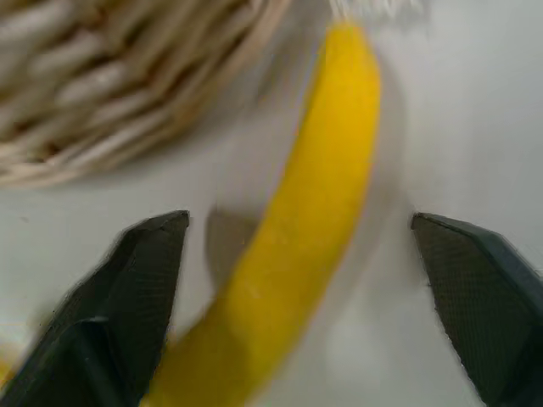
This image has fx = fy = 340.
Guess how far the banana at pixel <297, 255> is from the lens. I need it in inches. Approximately 3 in.
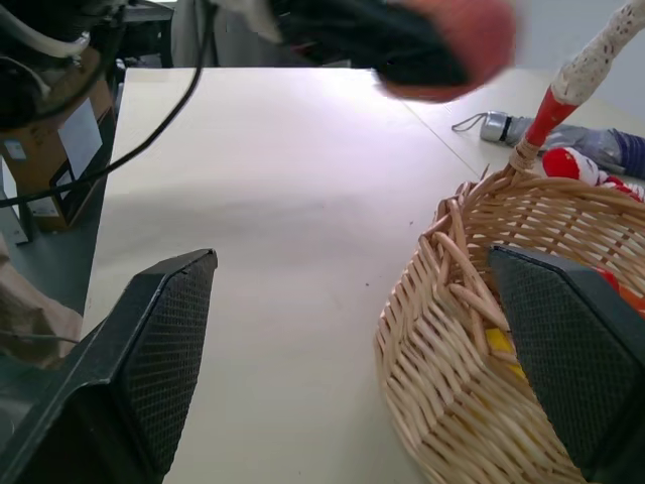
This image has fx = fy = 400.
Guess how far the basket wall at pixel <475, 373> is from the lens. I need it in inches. Approximately 6 in.
